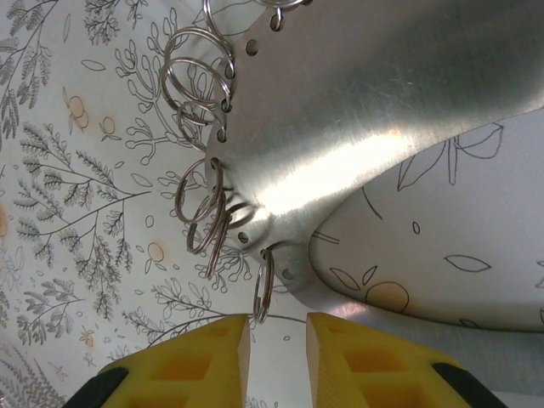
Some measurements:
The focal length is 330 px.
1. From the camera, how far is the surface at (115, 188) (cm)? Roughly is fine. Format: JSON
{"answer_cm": 14}
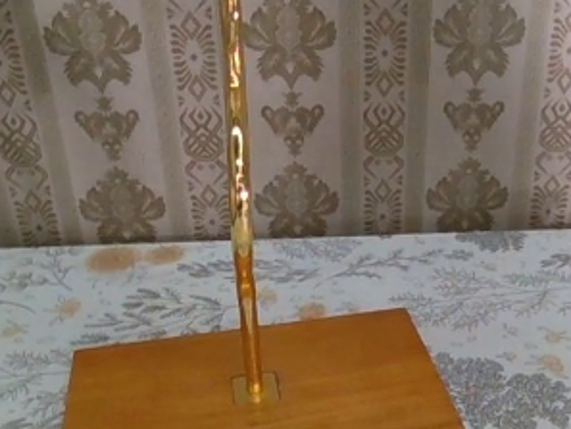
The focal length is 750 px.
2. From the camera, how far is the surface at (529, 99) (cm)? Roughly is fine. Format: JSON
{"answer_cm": 58}
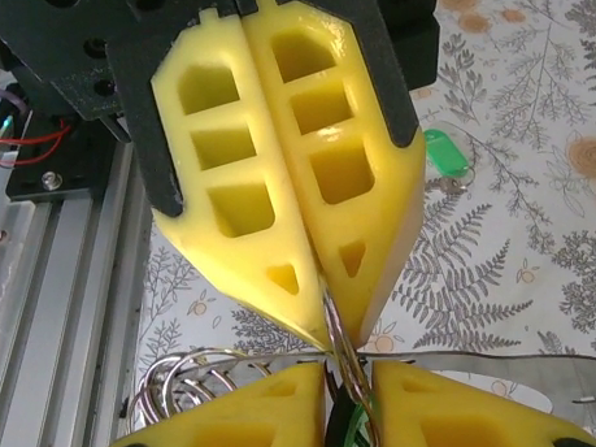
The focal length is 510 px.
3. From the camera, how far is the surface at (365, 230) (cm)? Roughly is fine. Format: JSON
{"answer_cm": 9}
